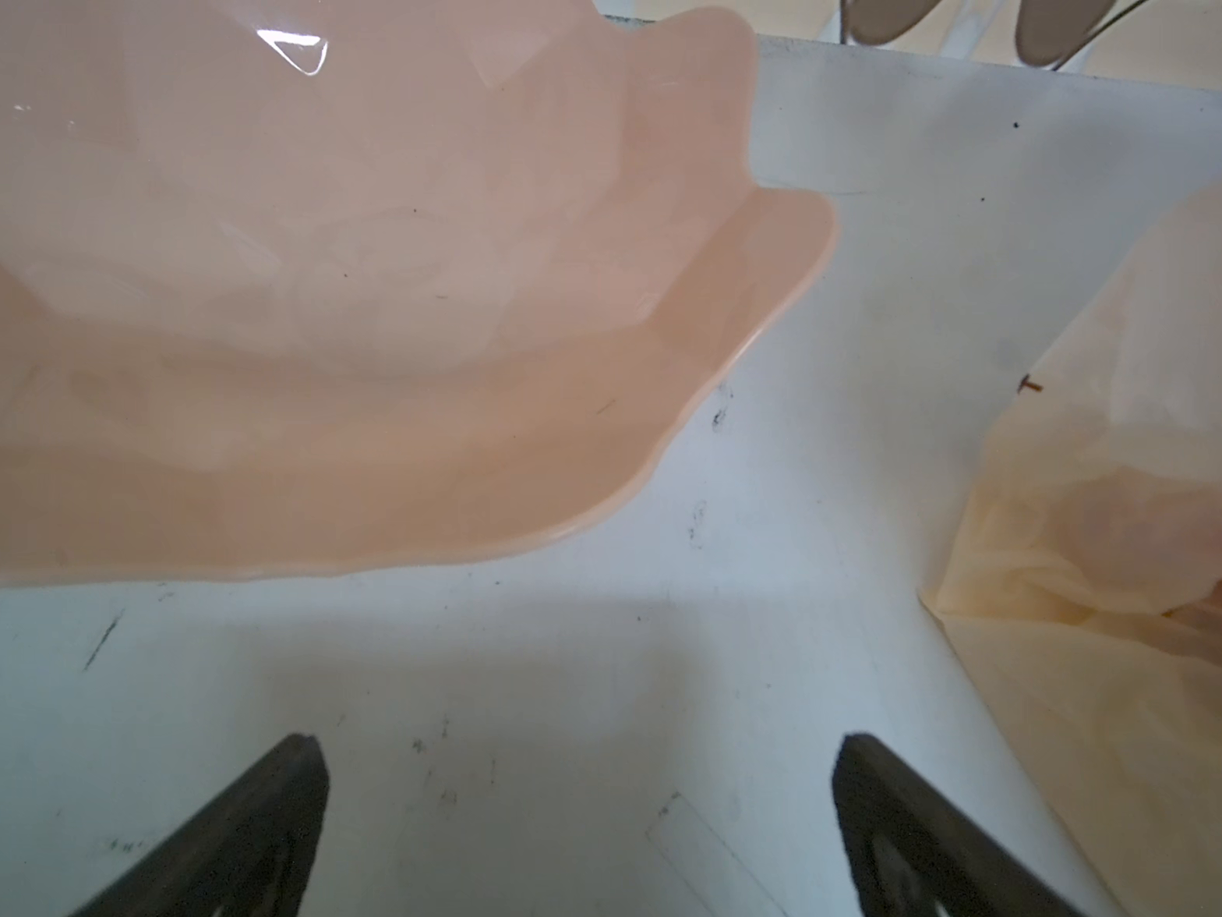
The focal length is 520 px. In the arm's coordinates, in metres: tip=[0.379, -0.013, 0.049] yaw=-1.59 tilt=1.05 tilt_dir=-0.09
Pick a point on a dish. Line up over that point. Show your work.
Dish: pixel (290, 283)
Spot straight below the gripper: (564, 777)
Offset right in the image ≈ -0.099 m
Offset up in the image ≈ 0.137 m
Image right, in the arm's axes = (cos(yaw), sin(yaw)) = (cos(-1.59), sin(-1.59)) = (-0.019, -1.000)
Image up, in the arm's axes = (-sin(yaw), cos(yaw)) = (1.000, -0.019)
Move = offset right * image right + offset up * image up = -0.099 * (-0.019, -1.000) + 0.137 * (1.000, -0.019) = (0.139, 0.096) m
Target = tip + move = (0.379, -0.013) + (0.139, 0.096) = (0.518, 0.083) m
Length of the move = sqrt(0.139^2 + 0.096^2) = 0.169 m
Lined up already (within 0.02 m)? 0.169 >= 0.02, so no
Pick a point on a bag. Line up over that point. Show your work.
Bag: pixel (1173, 608)
Spot straight below the gripper: (564, 777)
Offset right in the image ≈ 0.158 m
Offset up in the image ≈ 0.035 m
Image right, in the arm's axes = (cos(yaw), sin(yaw)) = (cos(-1.59), sin(-1.59)) = (-0.019, -1.000)
Image up, in the arm's axes = (-sin(yaw), cos(yaw)) = (1.000, -0.019)
Move = offset right * image right + offset up * image up = 0.158 * (-0.019, -1.000) + 0.035 * (1.000, -0.019) = (0.032, -0.159) m
Target = tip + move = (0.379, -0.013) + (0.032, -0.159) = (0.411, -0.172) m
Length of the move = sqrt(0.032^2 + (-0.159)^2) = 0.162 m
Lined up already (within 0.02 m)? 0.162 >= 0.02, so no
